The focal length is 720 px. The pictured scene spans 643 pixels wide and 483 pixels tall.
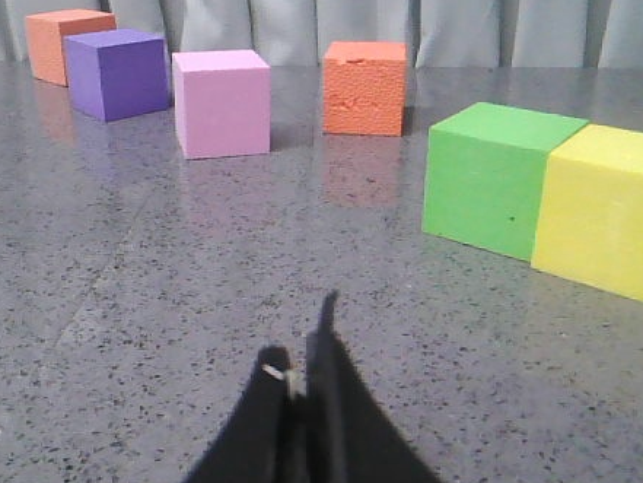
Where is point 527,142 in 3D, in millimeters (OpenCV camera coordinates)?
(98, -48, 347)

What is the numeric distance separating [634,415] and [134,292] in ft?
0.690

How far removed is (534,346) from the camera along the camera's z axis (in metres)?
0.299

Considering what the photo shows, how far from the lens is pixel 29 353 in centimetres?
28.7

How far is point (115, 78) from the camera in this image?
55.7 centimetres

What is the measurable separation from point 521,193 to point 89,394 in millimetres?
215

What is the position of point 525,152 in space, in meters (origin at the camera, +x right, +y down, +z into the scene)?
(0.096, -0.042, 0.342)

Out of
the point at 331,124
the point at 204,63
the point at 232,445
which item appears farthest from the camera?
the point at 331,124

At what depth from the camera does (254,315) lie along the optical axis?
12.39 inches

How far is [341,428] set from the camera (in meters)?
0.088

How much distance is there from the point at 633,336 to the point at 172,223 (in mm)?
235

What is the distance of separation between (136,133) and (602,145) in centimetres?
34.3

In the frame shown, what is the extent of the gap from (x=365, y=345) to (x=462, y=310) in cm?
5.3

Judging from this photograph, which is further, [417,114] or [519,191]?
[417,114]

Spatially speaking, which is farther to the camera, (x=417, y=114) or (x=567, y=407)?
(x=417, y=114)

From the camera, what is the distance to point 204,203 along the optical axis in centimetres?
42.6

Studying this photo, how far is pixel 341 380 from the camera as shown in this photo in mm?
99

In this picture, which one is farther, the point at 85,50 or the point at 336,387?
the point at 85,50

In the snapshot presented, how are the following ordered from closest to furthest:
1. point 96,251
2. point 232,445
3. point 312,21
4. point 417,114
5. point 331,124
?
point 232,445, point 96,251, point 331,124, point 417,114, point 312,21

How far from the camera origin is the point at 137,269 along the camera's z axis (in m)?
0.350

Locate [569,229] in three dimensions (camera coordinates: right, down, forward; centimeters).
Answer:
(11.5, -0.6, 34.0)

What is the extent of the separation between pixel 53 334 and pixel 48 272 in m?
0.058

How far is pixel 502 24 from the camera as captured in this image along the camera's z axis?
745mm
